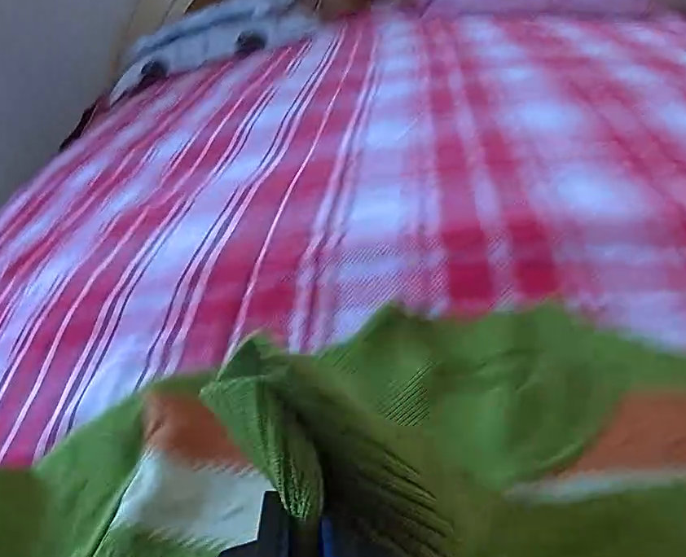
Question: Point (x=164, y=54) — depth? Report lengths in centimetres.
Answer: approx. 118.7cm

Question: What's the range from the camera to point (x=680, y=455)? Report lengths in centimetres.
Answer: approx. 16.8cm

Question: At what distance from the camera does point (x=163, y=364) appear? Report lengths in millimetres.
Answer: approx. 292mm

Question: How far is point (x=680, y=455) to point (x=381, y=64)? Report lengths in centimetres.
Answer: approx. 72.4cm

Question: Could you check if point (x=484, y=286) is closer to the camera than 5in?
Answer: no

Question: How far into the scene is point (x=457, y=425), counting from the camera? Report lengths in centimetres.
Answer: approx. 20.8cm

